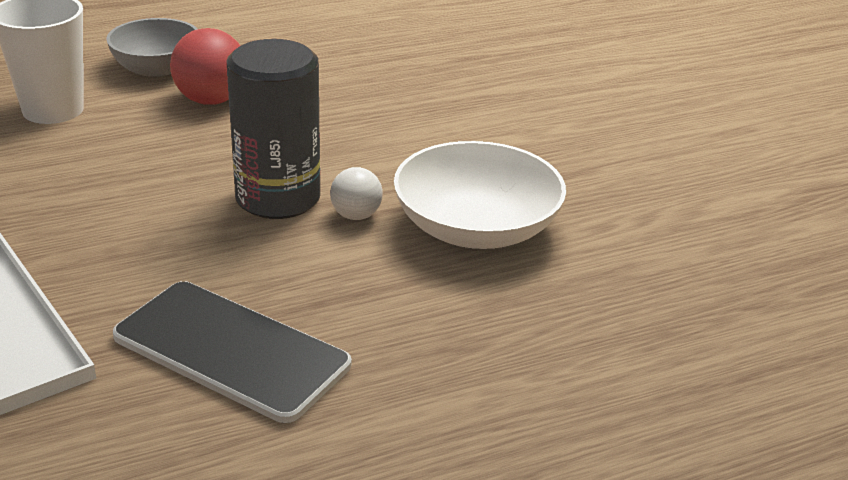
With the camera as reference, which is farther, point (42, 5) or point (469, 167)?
point (42, 5)

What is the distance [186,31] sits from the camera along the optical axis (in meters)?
1.068

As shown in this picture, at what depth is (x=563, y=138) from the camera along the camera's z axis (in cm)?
97.5

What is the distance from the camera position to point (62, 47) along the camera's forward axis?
0.922 m

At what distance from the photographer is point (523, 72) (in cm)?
108.1

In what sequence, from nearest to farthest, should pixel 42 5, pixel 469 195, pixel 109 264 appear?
pixel 109 264, pixel 469 195, pixel 42 5

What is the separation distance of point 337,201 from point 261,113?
8.9cm

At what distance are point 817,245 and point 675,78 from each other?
11.33 inches

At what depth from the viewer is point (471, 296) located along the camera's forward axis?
0.780 meters

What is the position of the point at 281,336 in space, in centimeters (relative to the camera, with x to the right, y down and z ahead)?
(-9.2, 6.2, 72.3)

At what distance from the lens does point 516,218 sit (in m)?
0.858

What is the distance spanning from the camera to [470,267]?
80.9cm

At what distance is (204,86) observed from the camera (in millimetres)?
963

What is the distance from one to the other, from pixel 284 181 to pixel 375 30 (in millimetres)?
367

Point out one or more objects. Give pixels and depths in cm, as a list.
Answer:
- bowl (147, 42): 107.4 cm

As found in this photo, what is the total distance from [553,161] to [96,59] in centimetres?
45.2

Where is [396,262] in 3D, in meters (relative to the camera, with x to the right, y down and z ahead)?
(-0.020, 0.016, 0.810)

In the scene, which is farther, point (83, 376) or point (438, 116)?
point (438, 116)
